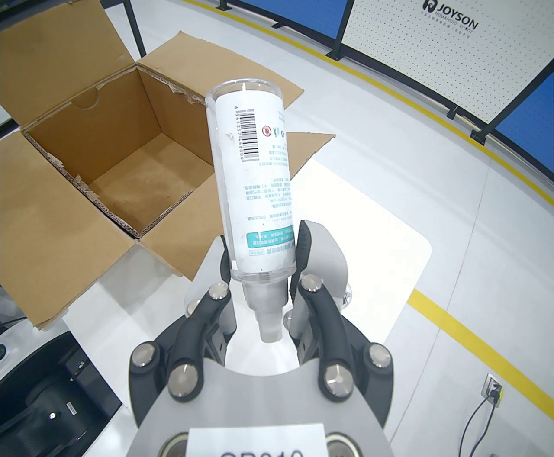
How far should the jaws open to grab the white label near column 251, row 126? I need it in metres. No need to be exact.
0.03 m

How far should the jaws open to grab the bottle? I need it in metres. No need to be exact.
0.03 m

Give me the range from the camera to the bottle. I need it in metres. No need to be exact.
0.09 m

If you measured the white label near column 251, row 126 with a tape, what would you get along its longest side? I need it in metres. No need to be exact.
0.08 m

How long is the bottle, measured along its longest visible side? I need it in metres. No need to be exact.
0.14 m

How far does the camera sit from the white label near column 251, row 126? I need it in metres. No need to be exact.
0.09 m

